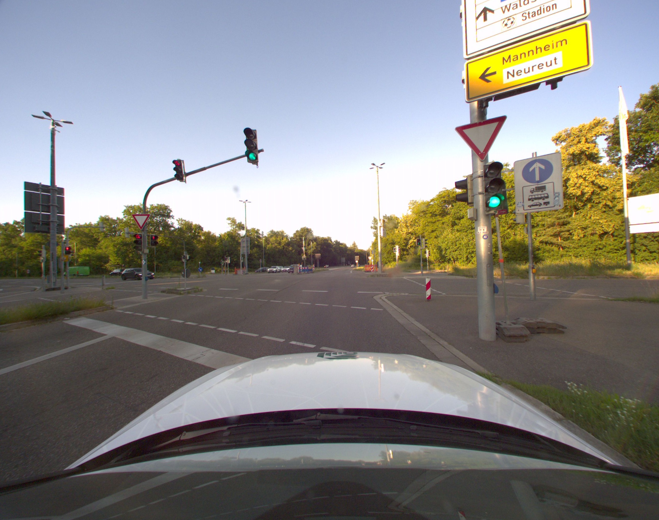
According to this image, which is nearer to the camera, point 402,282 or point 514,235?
point 402,282

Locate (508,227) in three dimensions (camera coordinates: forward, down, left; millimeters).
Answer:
(42411, -5201, -30006)

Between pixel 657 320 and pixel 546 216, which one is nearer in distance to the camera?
pixel 657 320

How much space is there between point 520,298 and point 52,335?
1323cm

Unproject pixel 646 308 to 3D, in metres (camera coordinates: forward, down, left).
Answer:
(6.42, 1.27, -8.12)

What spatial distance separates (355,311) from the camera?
7306 millimetres

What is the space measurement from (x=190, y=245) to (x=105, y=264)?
2385 centimetres

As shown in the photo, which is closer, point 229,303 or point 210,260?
point 229,303

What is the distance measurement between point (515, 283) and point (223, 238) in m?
75.3

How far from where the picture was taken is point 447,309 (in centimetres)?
723

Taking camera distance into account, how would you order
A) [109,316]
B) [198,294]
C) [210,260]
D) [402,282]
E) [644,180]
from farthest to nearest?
[210,260] > [644,180] > [402,282] > [198,294] > [109,316]

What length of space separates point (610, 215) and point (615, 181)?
14.1 feet

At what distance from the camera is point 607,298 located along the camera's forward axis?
27.0 ft

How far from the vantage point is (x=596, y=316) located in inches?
225

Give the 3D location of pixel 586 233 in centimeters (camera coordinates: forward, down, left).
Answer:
(3284, -330, -3369)

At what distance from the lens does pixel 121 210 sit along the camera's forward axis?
64.2 m

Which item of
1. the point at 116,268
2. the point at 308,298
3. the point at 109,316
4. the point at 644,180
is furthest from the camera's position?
the point at 116,268

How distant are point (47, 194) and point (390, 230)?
69712mm

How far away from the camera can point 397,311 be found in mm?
7394

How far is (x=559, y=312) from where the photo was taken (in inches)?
250

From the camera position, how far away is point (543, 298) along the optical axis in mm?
8395

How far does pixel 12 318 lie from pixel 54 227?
21440 mm

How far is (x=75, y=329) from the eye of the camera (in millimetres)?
5929
